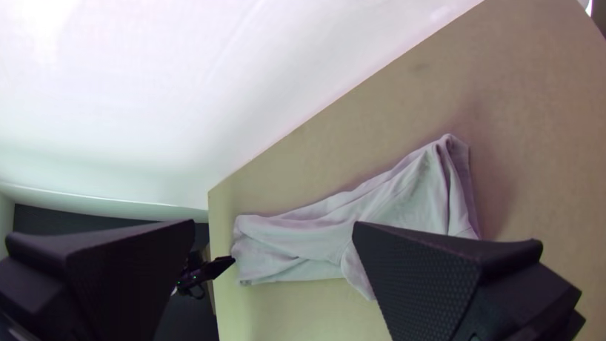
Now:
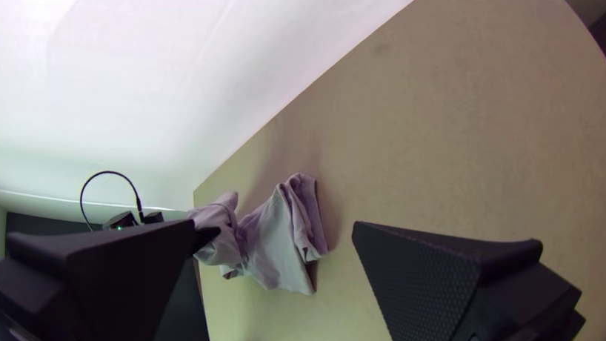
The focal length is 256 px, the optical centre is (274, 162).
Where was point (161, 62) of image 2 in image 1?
[181, 66]
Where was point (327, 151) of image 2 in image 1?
[357, 169]
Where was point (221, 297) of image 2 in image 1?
[233, 301]
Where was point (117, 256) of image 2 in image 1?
on the gripper
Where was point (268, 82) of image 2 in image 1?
[295, 90]
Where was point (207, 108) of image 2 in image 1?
[229, 113]
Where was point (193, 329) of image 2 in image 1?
[199, 323]
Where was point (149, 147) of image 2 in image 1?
[165, 148]
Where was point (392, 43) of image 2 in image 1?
[432, 61]
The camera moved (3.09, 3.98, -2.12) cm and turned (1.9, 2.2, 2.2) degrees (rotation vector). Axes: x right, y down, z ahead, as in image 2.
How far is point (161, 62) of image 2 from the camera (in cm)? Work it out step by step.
Same point in image 1: (181, 66)
Lens distortion: too large to triangulate
Depth ~ 41.9 cm
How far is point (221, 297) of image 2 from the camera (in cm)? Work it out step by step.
Same point in image 1: (233, 301)
Lens distortion: too large to triangulate
Depth ~ 73.7 cm
